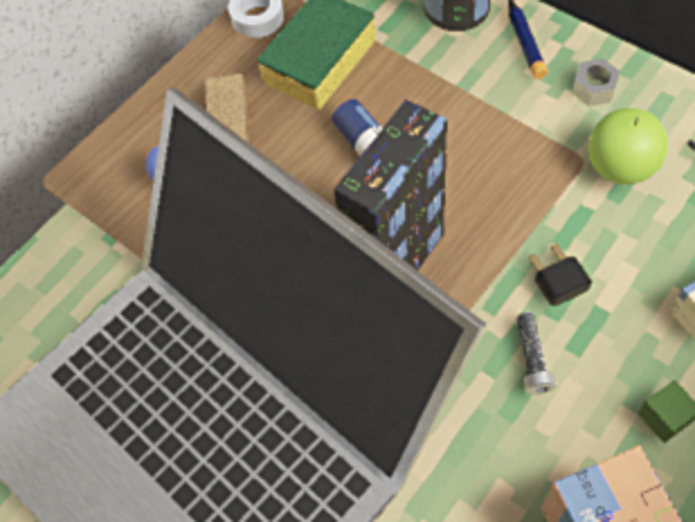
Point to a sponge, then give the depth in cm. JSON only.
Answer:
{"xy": [318, 48], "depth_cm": 85.9}

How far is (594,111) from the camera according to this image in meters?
0.843

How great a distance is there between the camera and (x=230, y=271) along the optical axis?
704 millimetres

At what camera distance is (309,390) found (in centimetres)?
69.4

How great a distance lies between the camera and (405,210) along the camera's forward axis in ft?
2.180

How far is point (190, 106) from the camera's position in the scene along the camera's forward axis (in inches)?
26.10

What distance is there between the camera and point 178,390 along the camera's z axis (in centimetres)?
72.8

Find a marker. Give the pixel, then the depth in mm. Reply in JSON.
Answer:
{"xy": [527, 41], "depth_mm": 871}

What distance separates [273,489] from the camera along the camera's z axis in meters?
0.682

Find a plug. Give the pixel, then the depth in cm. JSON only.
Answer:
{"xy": [561, 277], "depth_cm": 73.9}

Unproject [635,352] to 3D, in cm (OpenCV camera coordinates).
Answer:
(23.8, 7.6, 72.4)

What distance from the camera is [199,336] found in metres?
0.749

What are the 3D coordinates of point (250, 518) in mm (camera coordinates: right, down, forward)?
(-74, 197, 672)
